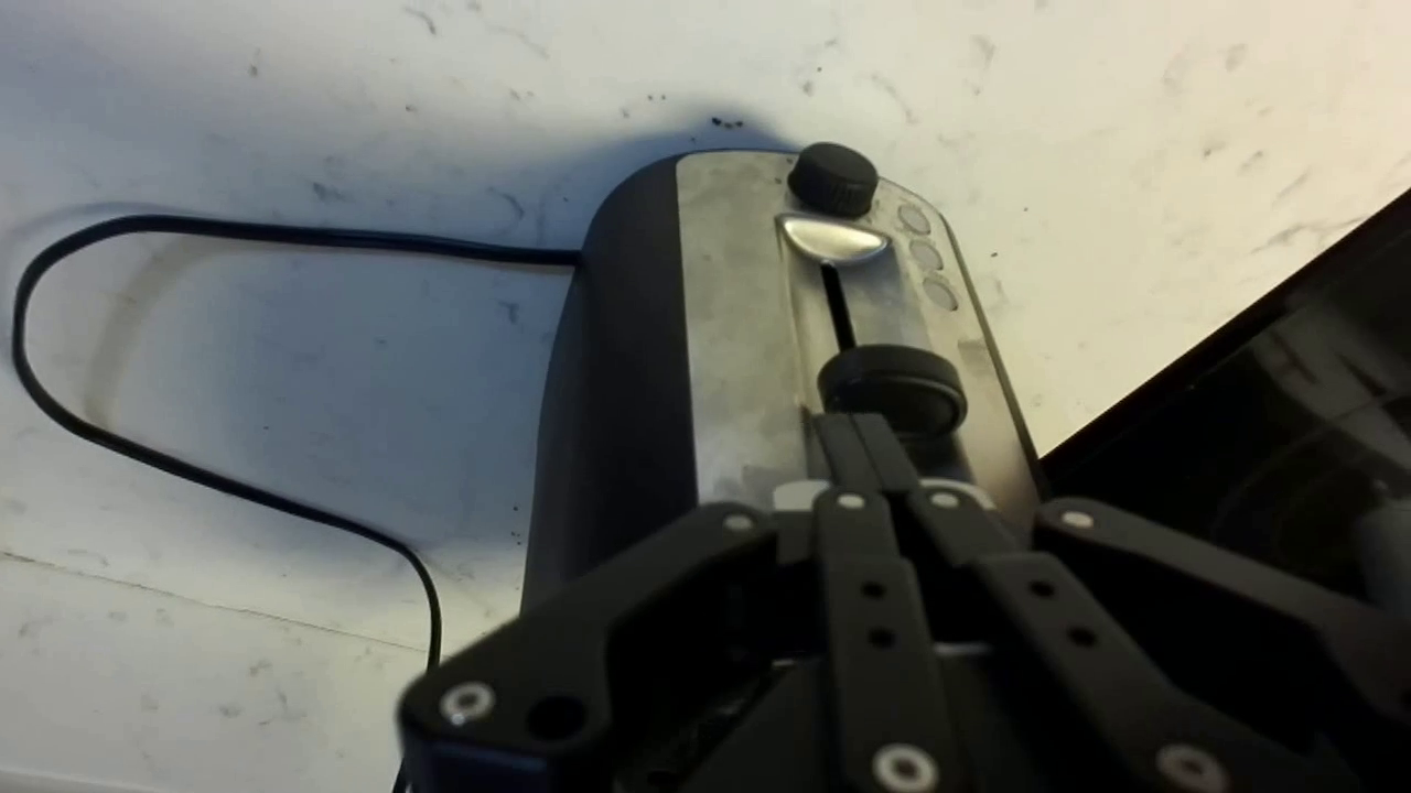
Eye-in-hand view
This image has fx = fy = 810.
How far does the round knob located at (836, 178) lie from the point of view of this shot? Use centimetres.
25.2 centimetres.

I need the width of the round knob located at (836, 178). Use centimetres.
2.7 centimetres.

